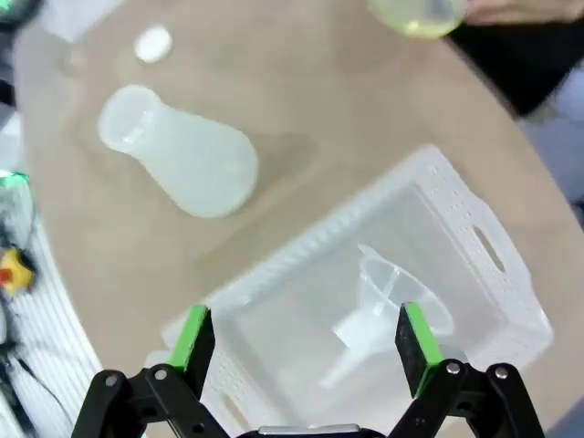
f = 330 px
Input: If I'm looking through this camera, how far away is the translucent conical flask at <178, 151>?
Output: 23.2 centimeters
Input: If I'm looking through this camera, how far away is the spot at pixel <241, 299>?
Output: 33.4 centimeters
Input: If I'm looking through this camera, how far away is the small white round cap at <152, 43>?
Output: 39.1 centimeters
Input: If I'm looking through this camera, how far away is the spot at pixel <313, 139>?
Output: 34.4 centimeters
